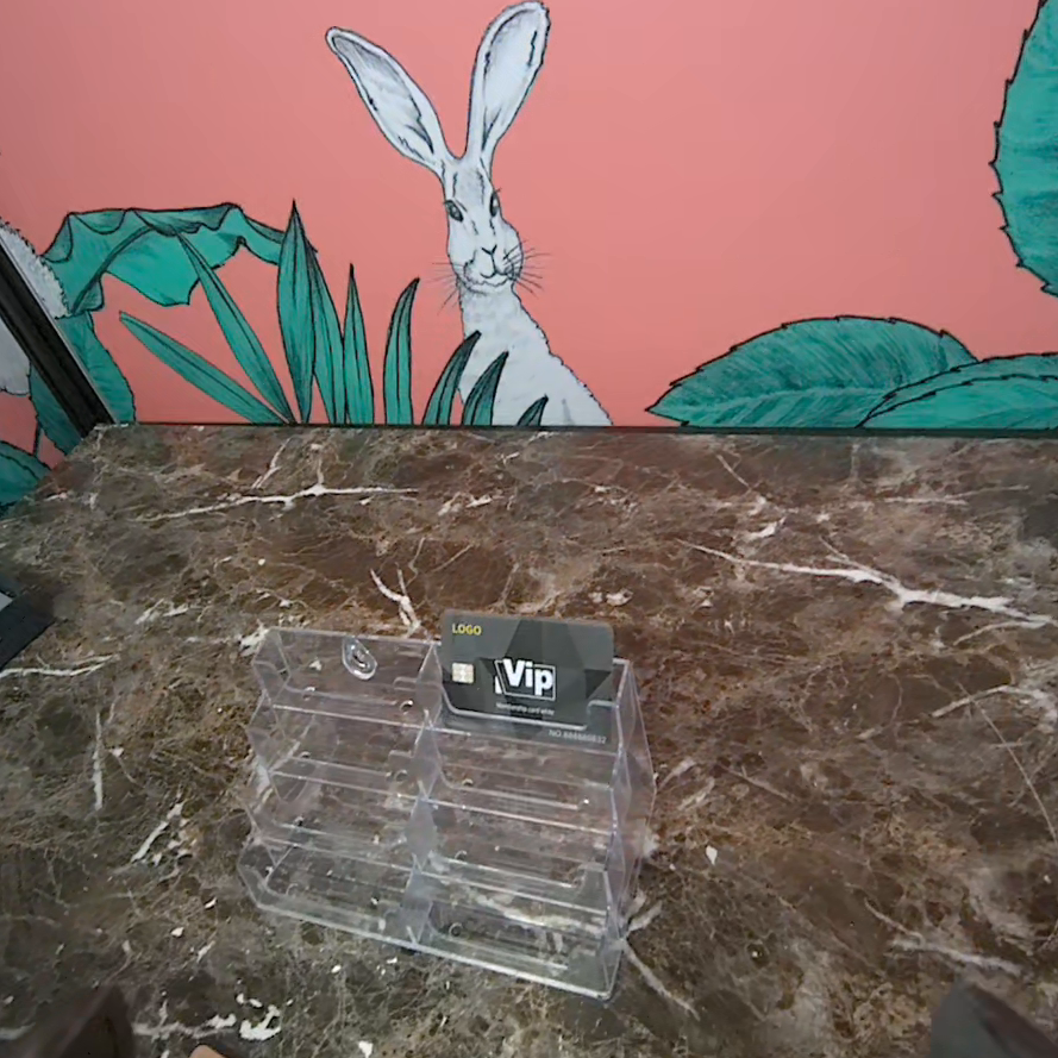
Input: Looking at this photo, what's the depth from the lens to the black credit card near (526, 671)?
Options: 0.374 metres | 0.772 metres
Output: 0.374 metres
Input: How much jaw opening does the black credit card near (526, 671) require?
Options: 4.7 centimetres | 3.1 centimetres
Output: 4.7 centimetres
